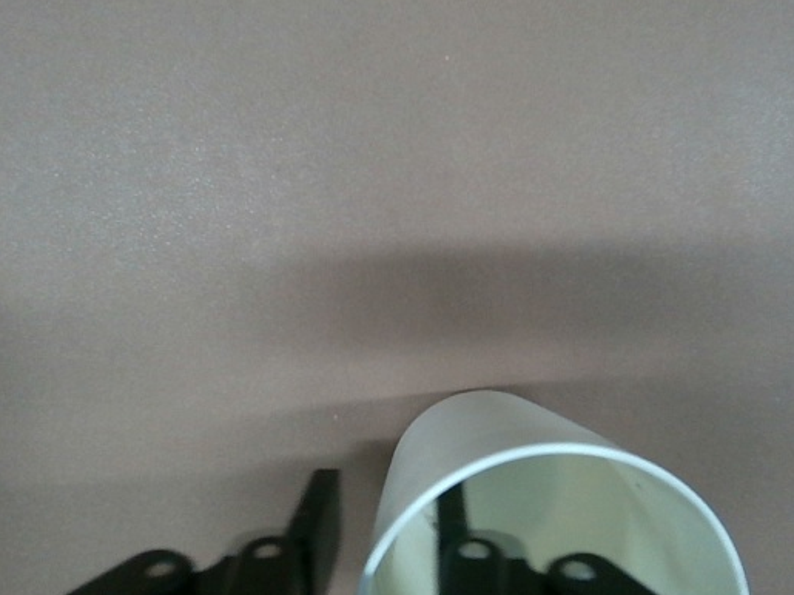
distance from fingertips to the cup (metres) ... 0.06
